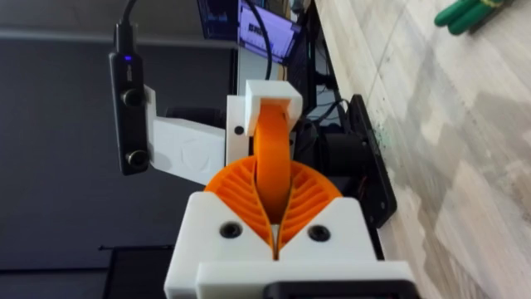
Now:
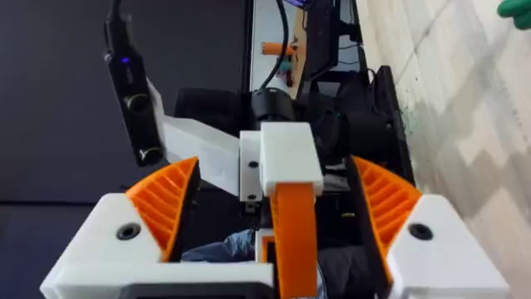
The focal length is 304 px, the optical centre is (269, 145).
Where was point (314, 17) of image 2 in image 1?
[292, 70]
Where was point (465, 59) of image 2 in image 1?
[419, 70]
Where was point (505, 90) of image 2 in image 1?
[453, 86]
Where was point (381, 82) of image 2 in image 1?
[354, 108]
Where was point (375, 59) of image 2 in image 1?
[348, 91]
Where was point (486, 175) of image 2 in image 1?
[450, 162]
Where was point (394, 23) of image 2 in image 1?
[360, 58]
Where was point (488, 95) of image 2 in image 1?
[440, 94]
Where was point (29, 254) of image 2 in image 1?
out of view
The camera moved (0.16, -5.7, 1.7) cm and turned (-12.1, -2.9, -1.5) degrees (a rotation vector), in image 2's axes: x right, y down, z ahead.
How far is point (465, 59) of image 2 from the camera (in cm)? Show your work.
Same point in image 1: (419, 70)
Lens distortion: small
Corrected for the turn = (419, 70) rotated by (12.1, 2.9, 1.5) degrees = (455, -2)
Shift in y = -2 − 59 = -61 px
Pixels from centre = -2 − 145 = -147 px
Depth = (focal length × move down − pixels from centre × move ahead) / shift = (304 × (-5.7) − (-147) × 1.7) / (-61) = (-1732.8 − (-249.9)) / (-61) = -1482.9 / (-61) = 24.3 cm
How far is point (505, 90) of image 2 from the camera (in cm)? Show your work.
Same point in image 1: (453, 86)
Lens distortion: small
Corrected for the turn = (453, 86) rotated by (12.1, 2.9, 1.5) degrees = (491, 18)
Shift in y = 18 − 90 = -72 px
Pixels from centre = 18 − 145 = -127 px
Depth = (focal length × move down − pixels from centre × move ahead) / shift = (304 × (-5.7) − (-127) × 1.7) / (-72) = (-1732.8 − (-215.9)) / (-72) = -1516.9 / (-72) = 21.1 cm
